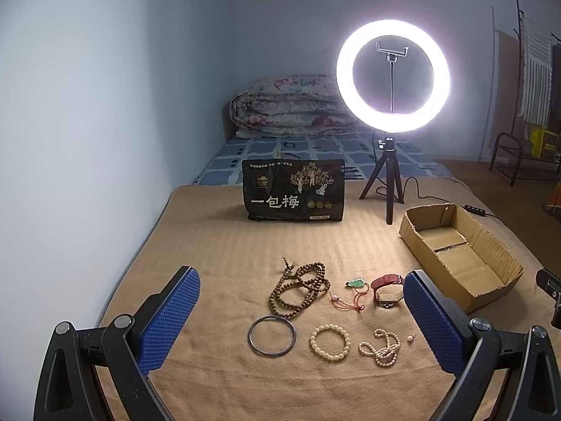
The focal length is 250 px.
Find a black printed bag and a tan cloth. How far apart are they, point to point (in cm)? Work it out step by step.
Black printed bag: pixel (279, 188), depth ~ 56.4 cm
Tan cloth: pixel (228, 396), depth ~ 23.5 cm
Gap in the image plane ~ 28.5 cm
Depth gap = 56.4 - 23.5 = 32.9 cm
Total distance = sqrt(gap in the image plane**2 + depth gap**2) = sqrt(28.5**2 + 32.9**2) = 43.5 cm
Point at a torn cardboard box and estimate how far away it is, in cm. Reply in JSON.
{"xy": [468, 264], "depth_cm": 41.4}
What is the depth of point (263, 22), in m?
1.31
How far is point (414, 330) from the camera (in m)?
0.31
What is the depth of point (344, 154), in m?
1.04
